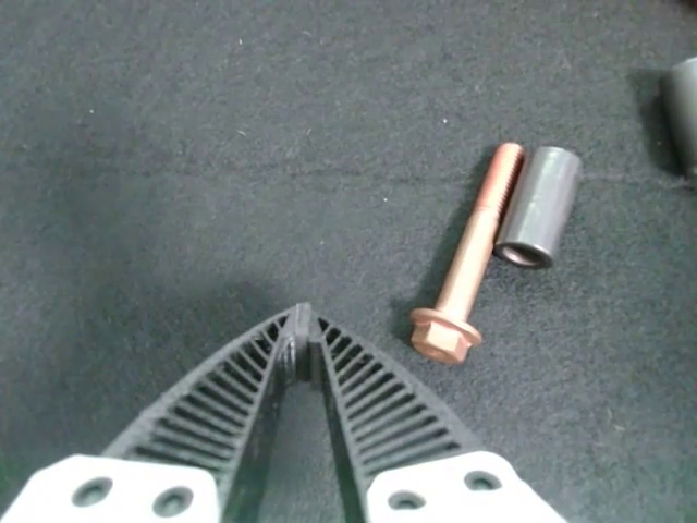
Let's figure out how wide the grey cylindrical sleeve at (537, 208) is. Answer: Approx. 0.7 in.
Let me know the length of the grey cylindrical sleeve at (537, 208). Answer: Approx. 1.5 in.
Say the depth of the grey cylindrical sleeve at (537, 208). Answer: Approx. 5.7 in.
